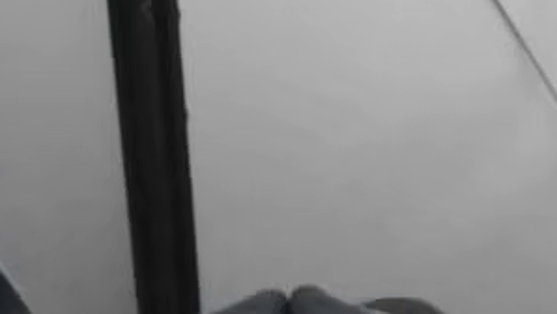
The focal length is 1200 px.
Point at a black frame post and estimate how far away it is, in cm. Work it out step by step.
Pixel: (141, 103)
Opposite edges: (117, 81), (180, 75)
Apparent span = sqrt((180 - 117)^2 + (81 - 75)^2) = 63 px
Real span ≈ 2.4 cm
Depth = focal length * real span / apparent span = 1200 * 2.4 / 63 = 45.7 cm
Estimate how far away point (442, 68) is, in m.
0.577
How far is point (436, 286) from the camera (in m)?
0.620
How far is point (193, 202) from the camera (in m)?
0.479
